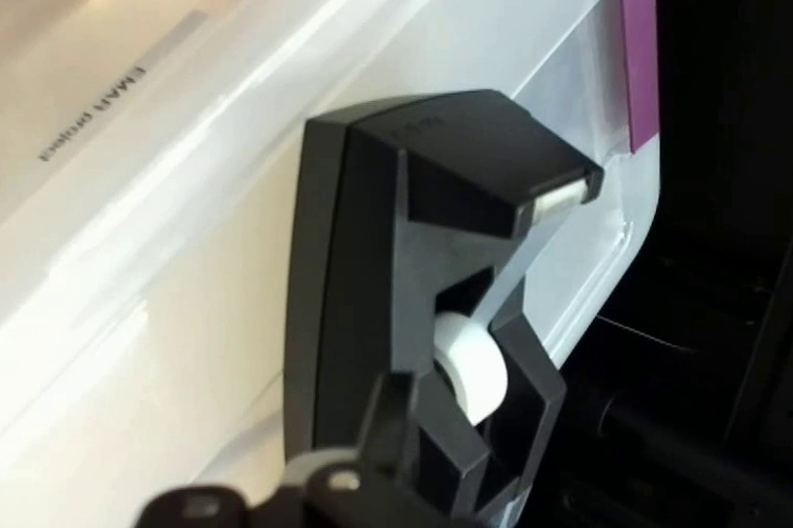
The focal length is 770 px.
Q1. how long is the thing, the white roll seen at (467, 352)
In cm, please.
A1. 3.4 centimeters

